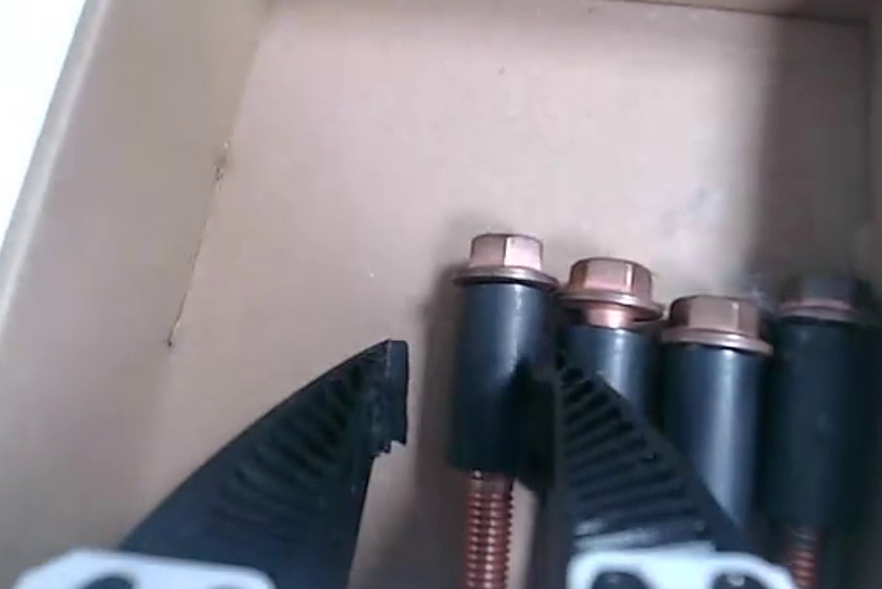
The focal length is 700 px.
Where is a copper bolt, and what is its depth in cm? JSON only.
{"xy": [609, 289], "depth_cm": 13.1}
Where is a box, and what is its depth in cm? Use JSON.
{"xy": [672, 82], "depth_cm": 16.0}
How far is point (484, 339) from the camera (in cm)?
13.0
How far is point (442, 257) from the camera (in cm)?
15.5
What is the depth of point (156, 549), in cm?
8.1
